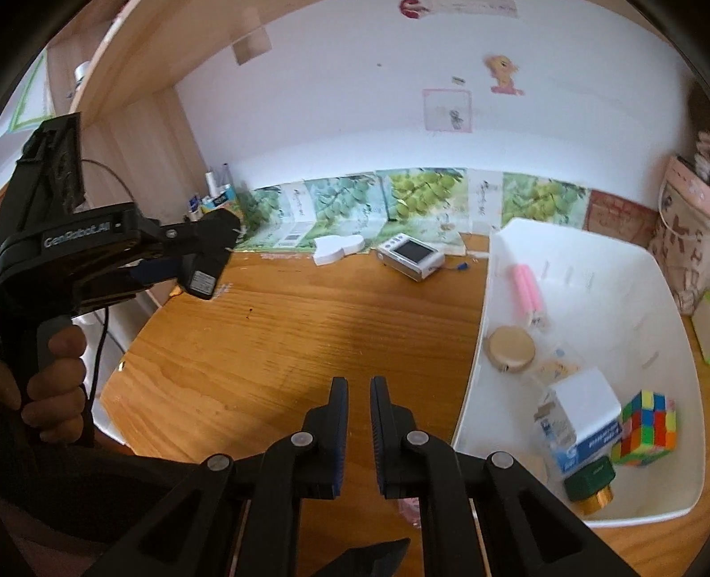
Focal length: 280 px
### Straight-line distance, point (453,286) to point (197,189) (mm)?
600

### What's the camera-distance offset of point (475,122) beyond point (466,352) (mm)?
54

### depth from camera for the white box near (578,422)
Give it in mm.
134

